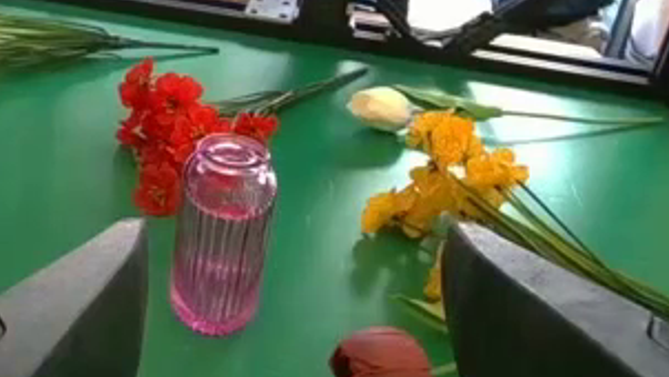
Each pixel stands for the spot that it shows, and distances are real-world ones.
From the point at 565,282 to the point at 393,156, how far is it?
1.508 feet

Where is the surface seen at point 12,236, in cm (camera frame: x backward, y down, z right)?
(-36.9, 2.6, -17.4)

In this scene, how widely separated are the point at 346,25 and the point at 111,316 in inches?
26.78

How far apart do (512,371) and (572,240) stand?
0.404 metres

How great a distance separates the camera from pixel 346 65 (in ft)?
2.315

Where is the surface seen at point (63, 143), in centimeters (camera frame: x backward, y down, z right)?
(-46.3, -3.0, -18.3)

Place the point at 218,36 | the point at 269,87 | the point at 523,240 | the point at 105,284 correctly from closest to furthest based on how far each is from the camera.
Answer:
1. the point at 105,284
2. the point at 523,240
3. the point at 269,87
4. the point at 218,36

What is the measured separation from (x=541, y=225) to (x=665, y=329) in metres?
0.408

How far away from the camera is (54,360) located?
0.065 metres

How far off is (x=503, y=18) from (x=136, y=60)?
0.370m

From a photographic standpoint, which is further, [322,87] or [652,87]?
[652,87]

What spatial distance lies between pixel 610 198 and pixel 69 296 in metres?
0.534

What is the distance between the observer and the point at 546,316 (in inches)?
3.18

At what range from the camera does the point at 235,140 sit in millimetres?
304

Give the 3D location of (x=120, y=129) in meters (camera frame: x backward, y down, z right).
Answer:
(-0.471, -0.040, -0.146)

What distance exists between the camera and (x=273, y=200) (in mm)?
312

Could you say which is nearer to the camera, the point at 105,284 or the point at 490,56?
the point at 105,284

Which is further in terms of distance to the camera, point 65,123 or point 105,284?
point 65,123

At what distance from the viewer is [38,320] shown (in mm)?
69

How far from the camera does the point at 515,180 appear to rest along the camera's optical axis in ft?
1.393

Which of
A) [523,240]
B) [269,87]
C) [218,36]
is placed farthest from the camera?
[218,36]

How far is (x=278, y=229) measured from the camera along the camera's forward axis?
1.411 feet

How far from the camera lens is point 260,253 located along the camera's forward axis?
12.65 inches
